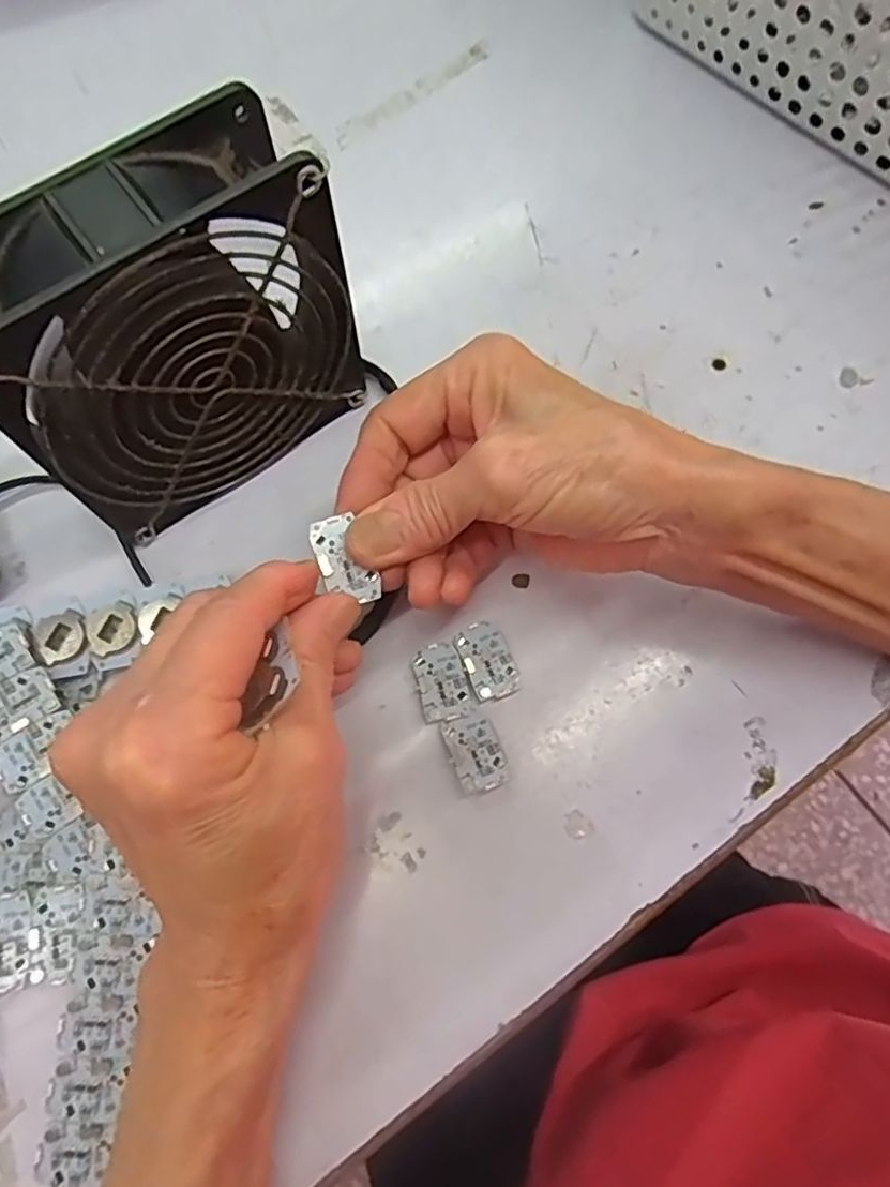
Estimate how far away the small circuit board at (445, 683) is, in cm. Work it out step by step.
Endpoints: (428, 646), (457, 718)
Actual size ≈ 2.9 cm
Apparent size = √((457 − 428)² + (718 − 646)²) = 78 px
Focal length ≈ 680 px
Distance from the camera = focal length × actual size / apparent size = 680 × 2.9 / 78 = 25.3 cm
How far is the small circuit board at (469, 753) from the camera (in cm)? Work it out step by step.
Endpoints: (462, 716), (489, 791)
Actual size ≈ 2.9 cm
Apparent size = √((489 − 462)² + (791 − 716)²) = 80 px
Distance from the camera = focal length × actual size / apparent size = 680 × 2.9 / 80 = 24.6 cm
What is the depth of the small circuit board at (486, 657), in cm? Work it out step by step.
Endpoints: (472, 623), (503, 699)
Actual size ≈ 3.1 cm
Apparent size = √((503 − 472)² + (699 − 623)²) = 82 px
Distance from the camera = focal length × actual size / apparent size = 680 × 3.1 / 82 = 25.7 cm
